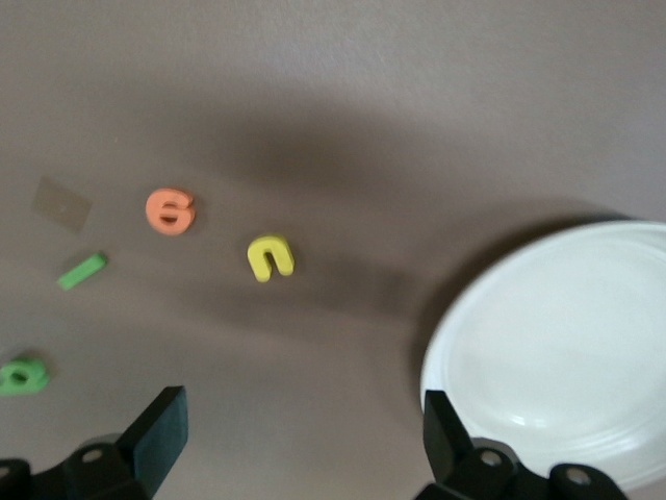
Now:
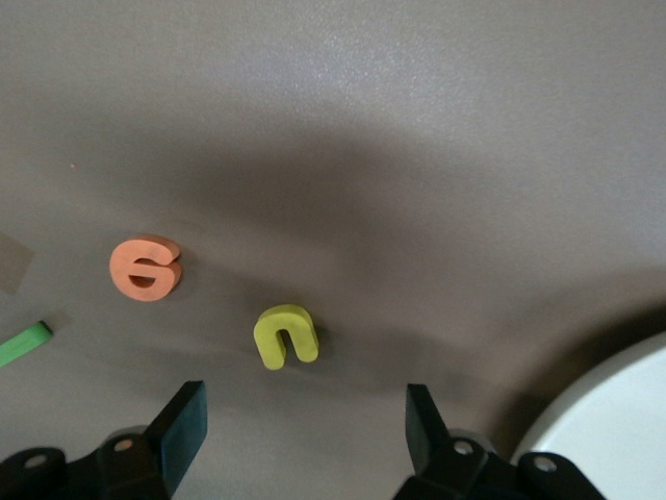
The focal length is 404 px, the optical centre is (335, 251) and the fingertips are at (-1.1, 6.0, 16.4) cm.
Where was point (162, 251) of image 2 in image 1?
[181, 199]
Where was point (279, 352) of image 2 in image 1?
[266, 269]
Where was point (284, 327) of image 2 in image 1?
[269, 251]
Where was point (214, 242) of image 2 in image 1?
[218, 191]
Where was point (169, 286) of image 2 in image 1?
[186, 224]
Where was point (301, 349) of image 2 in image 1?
[281, 266]
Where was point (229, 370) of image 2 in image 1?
[231, 283]
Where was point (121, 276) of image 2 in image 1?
[153, 217]
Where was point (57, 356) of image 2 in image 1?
[111, 278]
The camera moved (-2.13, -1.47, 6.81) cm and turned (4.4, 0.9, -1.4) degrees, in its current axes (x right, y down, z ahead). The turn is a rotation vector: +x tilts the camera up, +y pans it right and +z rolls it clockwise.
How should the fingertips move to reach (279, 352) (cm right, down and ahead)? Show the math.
Same point in image 1: (266, 269)
Lens distortion: small
With the camera's turn undone = (266, 269) rotated by (-4.4, -0.9, 1.4) degrees = (258, 299)
Shift in y = 299 − 352 = -53 px
Pixels from centre = 299 − 251 = 48 px
Depth = (focal length × move down − pixels from centre × move ahead) ÷ shift = (404 × (-1.47) − 48 × 6.81) ÷ (-53) = (-593.88 − 326.88) ÷ (-53) = -920.76 ÷ (-53) = 17.4 cm
Right of the camera = (x − centre x) × depth ÷ focal length = (279 − 335) × 17.4 ÷ 404 = -2.4 cm
Down from the camera = (y − centre y) × depth ÷ focal length = (352 − 251) × 17.4 ÷ 404 = 4.3 cm
Offset = (right, down, depth) − fingertips = (-2.4, 4.3, 17.4) − (-1.1, 6.0, 16.4) = (-1.3, -1.7, 1.0) cm
Would closing now pinch that exact spot? maybe
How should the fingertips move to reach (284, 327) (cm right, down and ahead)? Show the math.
Same point in image 1: (269, 251)
Lens distortion: small
With the camera's turn undone = (269, 251) rotated by (-4.4, -0.9, 1.4) degrees = (262, 280)
Shift in y = 280 − 327 = -47 px
Pixels from centre = 280 − 251 = 29 px
Depth = (focal length × move down − pixels from centre × move ahead) ÷ shift = (404 × (-1.47) − 29 × 6.81) ÷ (-47) = (-593.88 − 197.49) ÷ (-47) = -791.37 ÷ (-47) = 16.8 cm
Right of the camera = (x − centre x) × depth ÷ focal length = (284 − 335) × 16.8 ÷ 404 = -2.1 cm
Down from the camera = (y − centre y) × depth ÷ focal length = (327 − 251) × 16.8 ÷ 404 = 3.2 cm
Offset = (right, down, depth) − fingertips = (-2.1, 3.2, 16.8) − (-1.1, 6.0, 16.4) = (-1.0, -2.8, 0.4) cm
Would closing now pinch that exact spot? no
